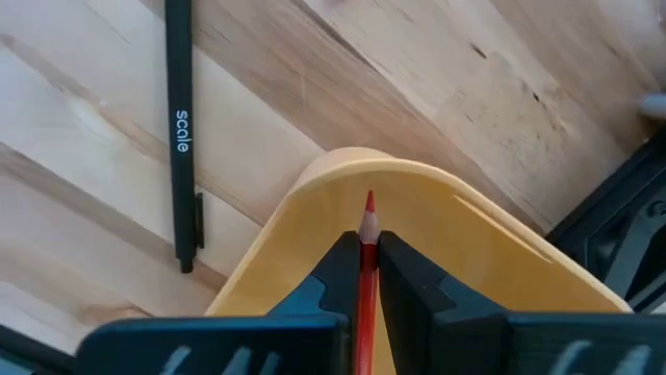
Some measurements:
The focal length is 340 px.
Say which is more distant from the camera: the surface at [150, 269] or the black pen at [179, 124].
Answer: surface at [150, 269]
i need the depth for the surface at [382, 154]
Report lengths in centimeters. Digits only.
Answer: 16.8
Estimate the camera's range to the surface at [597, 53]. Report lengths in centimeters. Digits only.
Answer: 16.1
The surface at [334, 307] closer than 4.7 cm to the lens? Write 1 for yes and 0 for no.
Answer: 0
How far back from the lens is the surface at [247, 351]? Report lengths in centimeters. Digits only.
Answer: 3.5
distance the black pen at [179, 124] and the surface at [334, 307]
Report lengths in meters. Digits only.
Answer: 0.119
